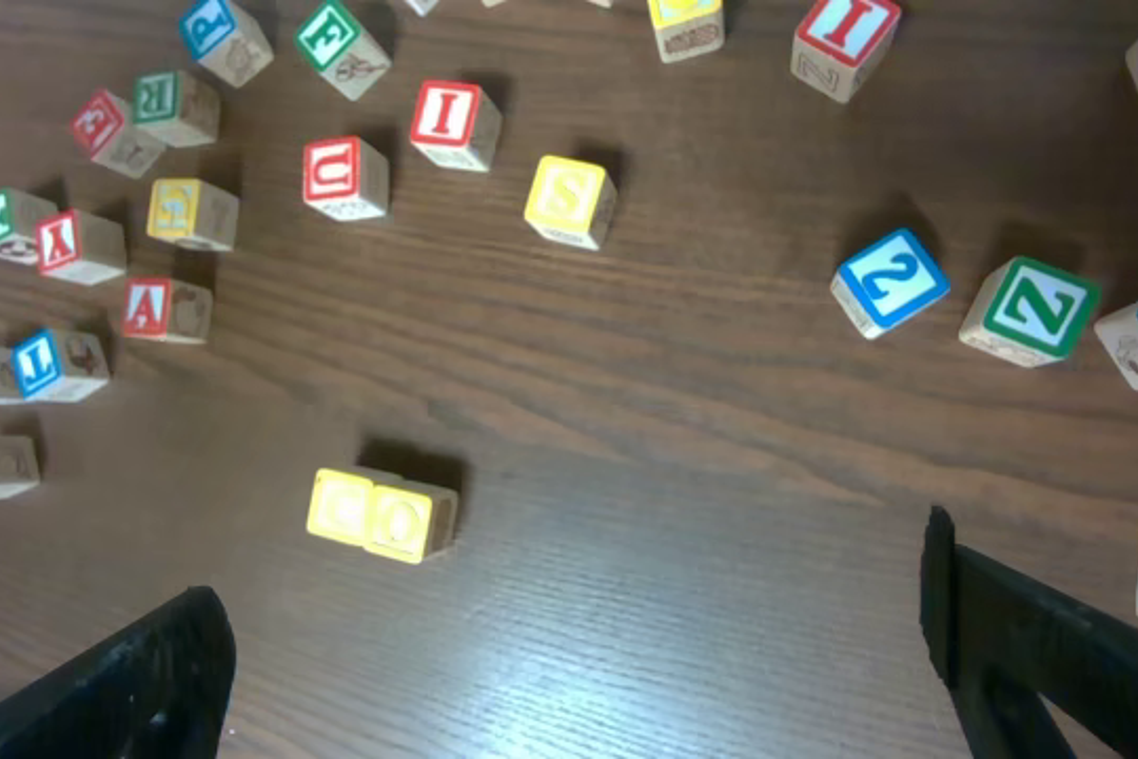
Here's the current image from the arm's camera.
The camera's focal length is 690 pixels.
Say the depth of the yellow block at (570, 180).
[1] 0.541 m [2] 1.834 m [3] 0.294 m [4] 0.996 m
3
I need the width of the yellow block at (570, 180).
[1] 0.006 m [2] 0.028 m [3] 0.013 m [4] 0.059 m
2
